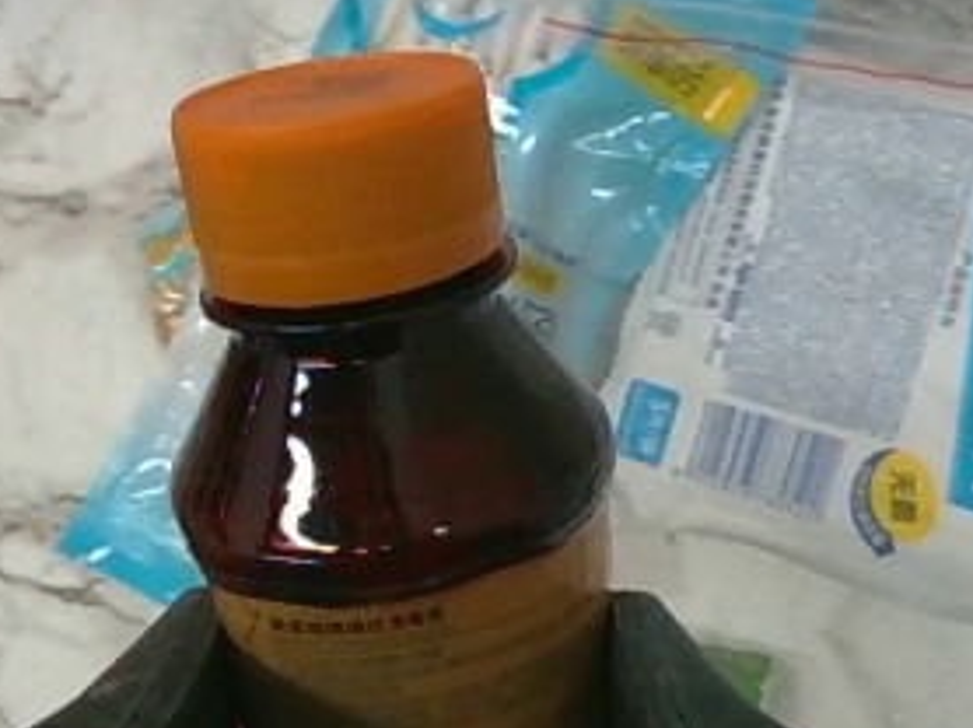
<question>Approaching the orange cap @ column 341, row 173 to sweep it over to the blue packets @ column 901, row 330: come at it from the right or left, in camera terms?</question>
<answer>left</answer>
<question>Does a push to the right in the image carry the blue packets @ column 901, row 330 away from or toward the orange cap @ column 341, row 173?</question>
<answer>away from</answer>
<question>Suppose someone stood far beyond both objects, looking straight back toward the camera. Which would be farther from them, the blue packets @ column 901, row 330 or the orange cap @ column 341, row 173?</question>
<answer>the orange cap</answer>
